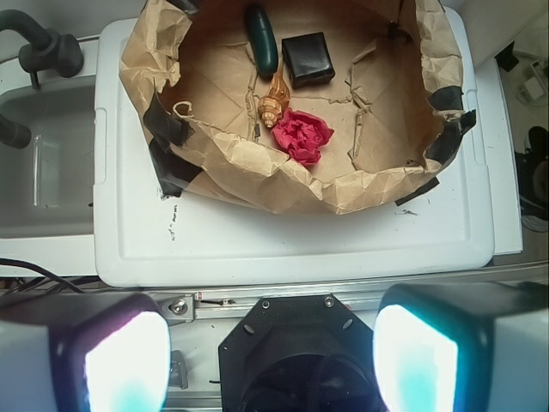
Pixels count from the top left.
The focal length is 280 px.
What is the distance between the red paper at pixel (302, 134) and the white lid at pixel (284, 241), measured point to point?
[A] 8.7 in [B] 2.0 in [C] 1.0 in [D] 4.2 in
[D]

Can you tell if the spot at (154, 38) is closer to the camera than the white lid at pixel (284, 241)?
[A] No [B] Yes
[B]

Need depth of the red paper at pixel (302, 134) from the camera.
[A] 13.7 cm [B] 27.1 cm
[B]

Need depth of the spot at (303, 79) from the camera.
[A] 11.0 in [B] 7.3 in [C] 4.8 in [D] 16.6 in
[A]

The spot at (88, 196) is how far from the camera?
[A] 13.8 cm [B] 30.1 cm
[B]

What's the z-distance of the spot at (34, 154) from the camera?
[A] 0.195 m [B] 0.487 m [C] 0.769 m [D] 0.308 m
[D]

